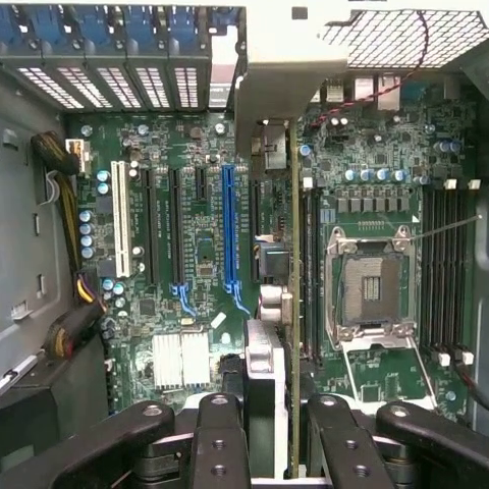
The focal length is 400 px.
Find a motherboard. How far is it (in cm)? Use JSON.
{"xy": [186, 221], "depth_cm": 31.3}
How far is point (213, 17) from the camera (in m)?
0.189
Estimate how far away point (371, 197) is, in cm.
32.5
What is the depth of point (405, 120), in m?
0.322
